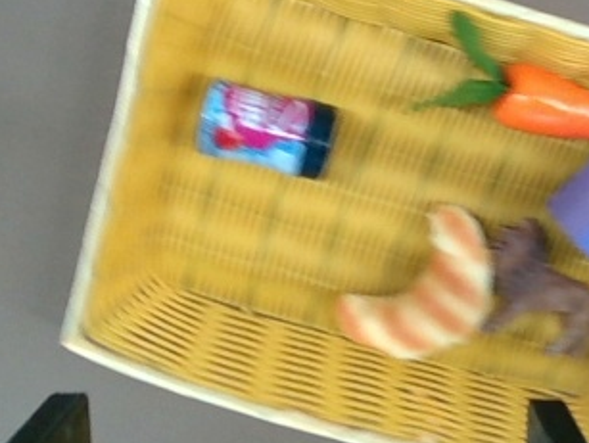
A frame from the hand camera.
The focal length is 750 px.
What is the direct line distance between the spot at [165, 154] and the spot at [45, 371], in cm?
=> 19.6 centimetres
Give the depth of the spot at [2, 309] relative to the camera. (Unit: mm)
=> 550 millimetres
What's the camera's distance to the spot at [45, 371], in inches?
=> 22.3 inches
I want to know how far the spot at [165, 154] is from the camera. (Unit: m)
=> 0.483 metres
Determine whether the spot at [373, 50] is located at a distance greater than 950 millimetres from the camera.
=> no
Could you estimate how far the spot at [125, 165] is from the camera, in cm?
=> 44.5 centimetres
